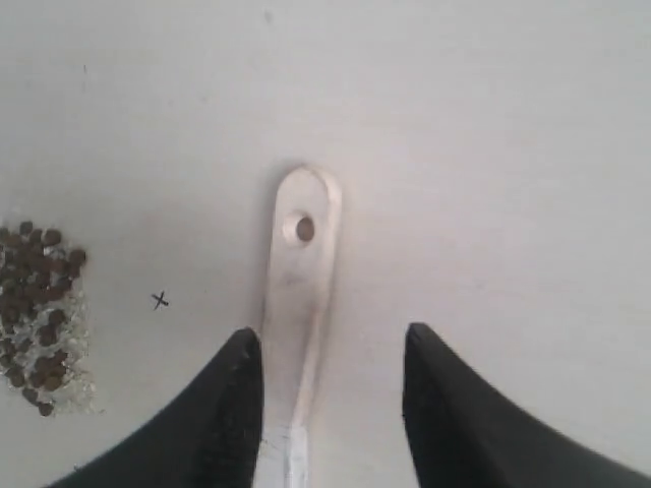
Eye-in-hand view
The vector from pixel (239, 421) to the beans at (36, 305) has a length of 223mm.
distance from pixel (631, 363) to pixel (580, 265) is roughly 31mm
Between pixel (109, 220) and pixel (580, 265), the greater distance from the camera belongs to pixel (109, 220).
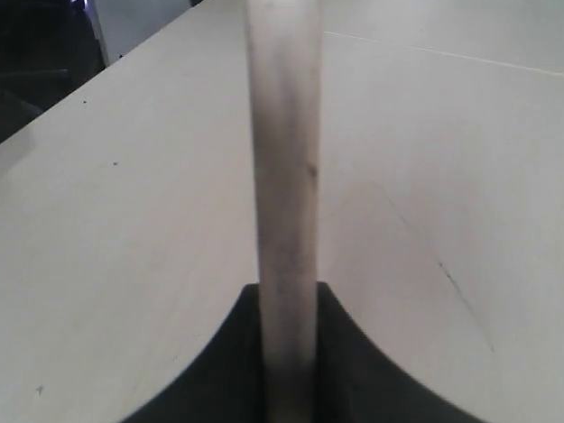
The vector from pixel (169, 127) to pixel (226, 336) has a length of 322mm.
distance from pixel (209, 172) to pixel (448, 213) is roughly 182mm
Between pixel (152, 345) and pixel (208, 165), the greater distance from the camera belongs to pixel (208, 165).
